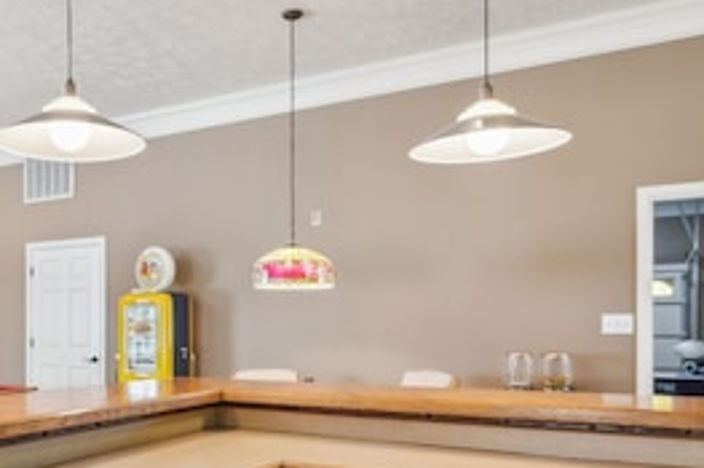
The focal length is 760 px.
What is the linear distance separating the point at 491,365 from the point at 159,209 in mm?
2748

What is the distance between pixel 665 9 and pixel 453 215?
1493 millimetres

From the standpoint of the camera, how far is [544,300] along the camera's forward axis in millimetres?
4857

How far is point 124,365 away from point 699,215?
6833mm

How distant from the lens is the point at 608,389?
470 centimetres

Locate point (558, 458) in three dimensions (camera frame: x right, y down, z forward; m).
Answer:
(0.55, 0.64, 2.23)

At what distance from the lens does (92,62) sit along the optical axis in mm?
4803

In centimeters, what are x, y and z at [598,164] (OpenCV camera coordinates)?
(132, -36, 486)

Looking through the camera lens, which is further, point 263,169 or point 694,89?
point 263,169

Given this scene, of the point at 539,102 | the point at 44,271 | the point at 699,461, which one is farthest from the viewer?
the point at 44,271

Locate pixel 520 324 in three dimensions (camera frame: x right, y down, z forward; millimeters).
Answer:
(954, 572, 4879)

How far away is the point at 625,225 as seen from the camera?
4772mm

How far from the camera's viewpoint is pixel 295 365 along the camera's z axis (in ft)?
17.7

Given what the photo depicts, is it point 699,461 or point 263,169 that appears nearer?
point 699,461

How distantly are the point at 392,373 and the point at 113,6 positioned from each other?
2.84 metres

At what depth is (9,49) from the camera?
4.49 m

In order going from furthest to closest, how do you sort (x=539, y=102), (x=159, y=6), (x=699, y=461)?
1. (x=539, y=102)
2. (x=159, y=6)
3. (x=699, y=461)

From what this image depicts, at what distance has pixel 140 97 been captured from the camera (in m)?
5.57

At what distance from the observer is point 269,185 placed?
18.5 ft

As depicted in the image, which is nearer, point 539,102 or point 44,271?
point 539,102

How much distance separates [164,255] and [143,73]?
53.5 inches

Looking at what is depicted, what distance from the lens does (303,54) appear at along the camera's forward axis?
16.5ft

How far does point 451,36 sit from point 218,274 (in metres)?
2.24
